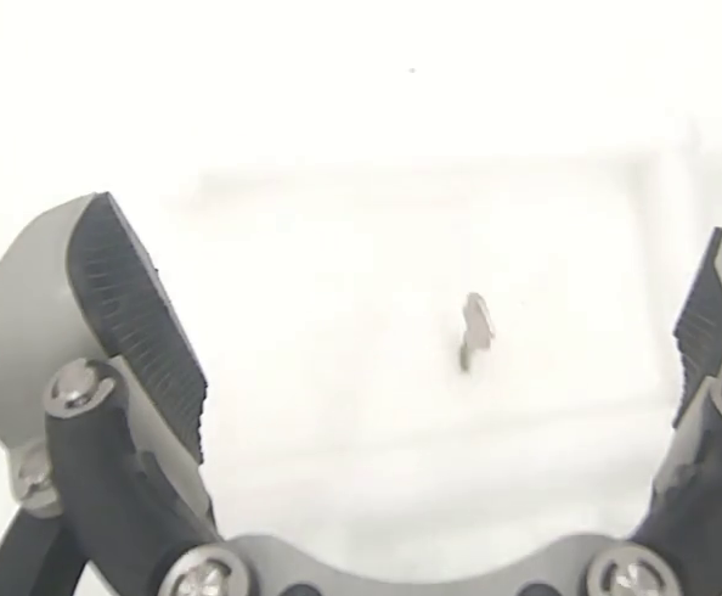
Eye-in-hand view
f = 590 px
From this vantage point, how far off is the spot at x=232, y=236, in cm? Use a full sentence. From where the picture was taken, the spot at x=232, y=236 is about 26.4 centimeters away.
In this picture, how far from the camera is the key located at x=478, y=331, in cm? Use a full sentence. The picture puts the key located at x=478, y=331 at a depth of 27.0 centimeters.
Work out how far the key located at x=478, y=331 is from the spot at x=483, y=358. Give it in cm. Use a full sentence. The distance of the key located at x=478, y=331 from the spot at x=483, y=358 is about 1.2 centimeters.
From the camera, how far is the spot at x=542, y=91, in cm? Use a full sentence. The distance from the camera to the spot at x=542, y=91 comes out to 30.0 centimeters.
